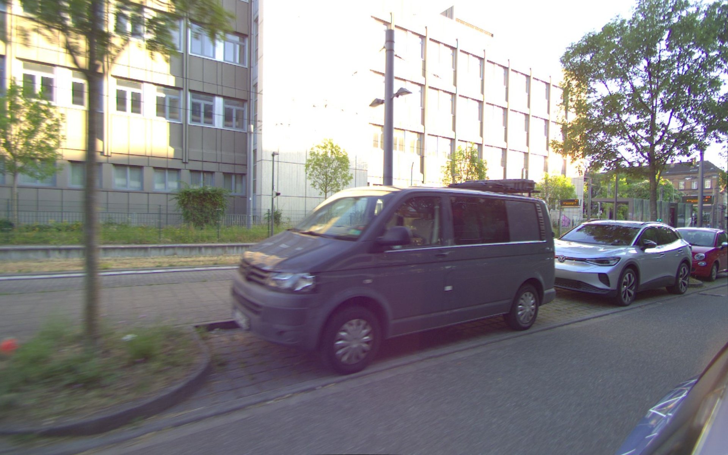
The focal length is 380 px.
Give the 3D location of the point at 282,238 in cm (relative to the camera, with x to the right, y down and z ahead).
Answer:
(-89, 17, 436)

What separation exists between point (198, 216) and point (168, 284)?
16349mm

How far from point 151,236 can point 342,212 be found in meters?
15.8

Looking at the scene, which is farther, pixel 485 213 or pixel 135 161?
pixel 135 161

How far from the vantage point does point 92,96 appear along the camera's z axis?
345 centimetres

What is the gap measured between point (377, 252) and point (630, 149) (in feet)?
33.6

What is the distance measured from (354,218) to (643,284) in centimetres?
684

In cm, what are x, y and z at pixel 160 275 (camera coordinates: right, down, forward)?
(-423, 106, 802)

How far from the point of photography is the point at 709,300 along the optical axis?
781 centimetres

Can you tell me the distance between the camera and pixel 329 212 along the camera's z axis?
4736 mm

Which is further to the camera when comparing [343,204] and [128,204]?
[128,204]

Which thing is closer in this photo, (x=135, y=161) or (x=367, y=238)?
(x=367, y=238)

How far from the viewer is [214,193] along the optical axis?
74.1 ft

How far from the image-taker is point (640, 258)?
731 cm

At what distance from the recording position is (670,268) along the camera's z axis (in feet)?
26.7

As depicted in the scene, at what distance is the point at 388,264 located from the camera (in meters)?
3.95

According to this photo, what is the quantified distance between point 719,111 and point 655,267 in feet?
14.0

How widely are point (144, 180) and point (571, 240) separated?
974 inches

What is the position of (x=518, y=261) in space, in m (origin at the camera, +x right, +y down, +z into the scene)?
(2.19, 0.51, 5.18)

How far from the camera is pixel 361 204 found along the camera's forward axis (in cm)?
450

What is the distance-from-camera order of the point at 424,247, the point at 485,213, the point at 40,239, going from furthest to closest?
1. the point at 40,239
2. the point at 485,213
3. the point at 424,247

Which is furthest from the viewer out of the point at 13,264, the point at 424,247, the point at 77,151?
the point at 77,151

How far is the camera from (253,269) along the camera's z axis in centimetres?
399
